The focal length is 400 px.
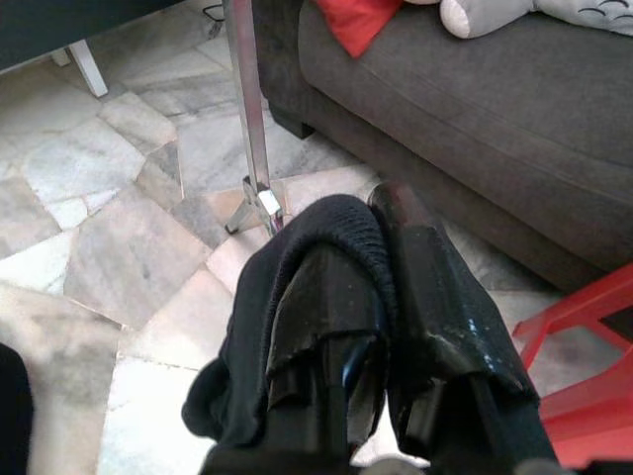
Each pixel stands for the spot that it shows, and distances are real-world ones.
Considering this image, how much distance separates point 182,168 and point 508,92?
73.6 cm

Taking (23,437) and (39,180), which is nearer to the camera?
(23,437)

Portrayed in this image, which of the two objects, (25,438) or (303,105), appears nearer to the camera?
(25,438)

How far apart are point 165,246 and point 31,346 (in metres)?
0.299

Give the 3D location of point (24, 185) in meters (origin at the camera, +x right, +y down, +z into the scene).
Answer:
(-0.695, -0.116, 0.941)

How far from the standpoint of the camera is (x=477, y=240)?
874 mm

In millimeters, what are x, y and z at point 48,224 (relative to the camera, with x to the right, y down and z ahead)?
(-595, -22, 881)

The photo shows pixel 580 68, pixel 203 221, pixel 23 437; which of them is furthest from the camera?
pixel 203 221

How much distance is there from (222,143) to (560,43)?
75.7 cm

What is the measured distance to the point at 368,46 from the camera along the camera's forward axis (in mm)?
656

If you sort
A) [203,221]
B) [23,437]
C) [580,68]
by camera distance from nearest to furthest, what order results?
[580,68], [23,437], [203,221]

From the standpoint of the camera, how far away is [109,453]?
64.2 cm

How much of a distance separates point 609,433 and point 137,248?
2.727 ft

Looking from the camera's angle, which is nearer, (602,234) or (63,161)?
(602,234)

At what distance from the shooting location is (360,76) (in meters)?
0.689

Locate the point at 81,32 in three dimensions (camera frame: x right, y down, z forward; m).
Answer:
(-0.551, -0.476, 0.929)

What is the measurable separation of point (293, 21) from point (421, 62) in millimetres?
292

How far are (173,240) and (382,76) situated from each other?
0.543 metres

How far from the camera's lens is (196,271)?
824mm

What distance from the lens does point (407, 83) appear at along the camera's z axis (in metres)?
0.640

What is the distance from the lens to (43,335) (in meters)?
0.743

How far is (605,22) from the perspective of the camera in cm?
56.0

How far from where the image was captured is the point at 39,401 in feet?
2.238
